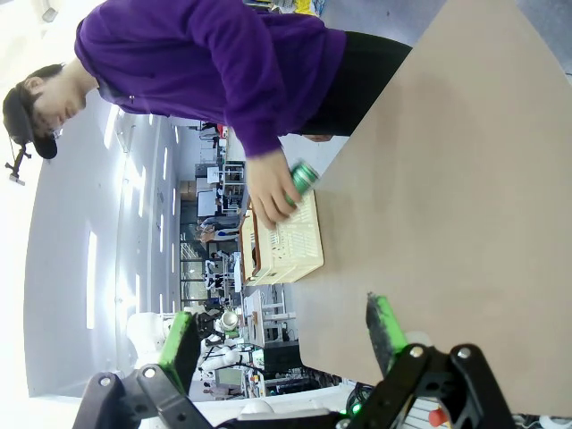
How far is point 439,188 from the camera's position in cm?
47.4

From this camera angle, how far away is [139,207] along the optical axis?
4271 mm

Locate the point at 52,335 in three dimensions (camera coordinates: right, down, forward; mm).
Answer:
(-2051, 1004, 2176)

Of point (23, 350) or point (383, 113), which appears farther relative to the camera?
point (23, 350)

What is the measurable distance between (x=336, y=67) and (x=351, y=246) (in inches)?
17.20

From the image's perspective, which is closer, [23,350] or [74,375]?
[23,350]

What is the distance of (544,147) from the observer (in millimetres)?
277

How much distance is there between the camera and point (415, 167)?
0.537 metres

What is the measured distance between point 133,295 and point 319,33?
4.151m

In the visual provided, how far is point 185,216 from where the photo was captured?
478.8 centimetres

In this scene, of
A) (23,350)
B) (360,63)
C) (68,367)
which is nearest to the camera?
(360,63)

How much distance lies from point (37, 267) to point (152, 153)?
292.3 centimetres

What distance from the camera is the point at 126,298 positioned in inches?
146.45

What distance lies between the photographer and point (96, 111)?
3188 millimetres

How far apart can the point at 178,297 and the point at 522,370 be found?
15.977ft

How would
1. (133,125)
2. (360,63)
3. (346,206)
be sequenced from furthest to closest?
1. (133,125)
2. (346,206)
3. (360,63)

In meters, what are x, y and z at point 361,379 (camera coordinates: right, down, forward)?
(0.182, 0.384, 0.706)

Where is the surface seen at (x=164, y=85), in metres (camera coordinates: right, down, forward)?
(-0.262, -0.289, 0.616)

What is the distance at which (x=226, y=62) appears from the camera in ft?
1.678

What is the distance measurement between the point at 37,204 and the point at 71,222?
55.4 cm

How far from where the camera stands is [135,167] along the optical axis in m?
4.181

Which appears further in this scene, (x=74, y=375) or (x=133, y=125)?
(x=133, y=125)

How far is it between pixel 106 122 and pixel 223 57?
3.747 meters
